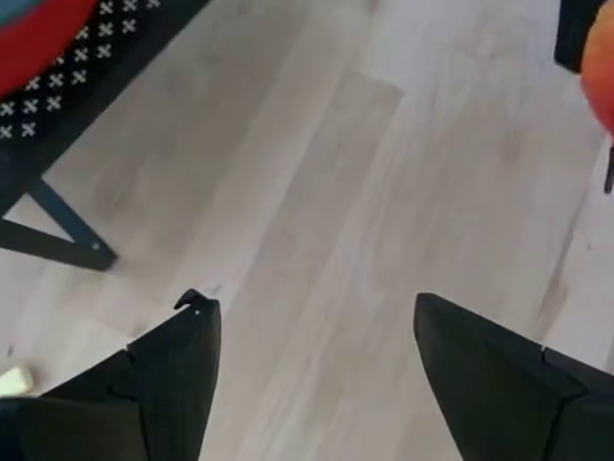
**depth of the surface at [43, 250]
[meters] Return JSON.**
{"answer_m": 0.221}

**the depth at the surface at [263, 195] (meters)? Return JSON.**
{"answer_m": 0.310}

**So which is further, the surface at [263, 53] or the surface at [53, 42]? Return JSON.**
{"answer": "surface at [263, 53]"}

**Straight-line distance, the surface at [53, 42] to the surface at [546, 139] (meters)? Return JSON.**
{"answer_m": 0.310}

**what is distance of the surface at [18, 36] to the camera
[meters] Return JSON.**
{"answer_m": 0.147}

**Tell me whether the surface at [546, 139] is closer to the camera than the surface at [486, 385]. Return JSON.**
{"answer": false}

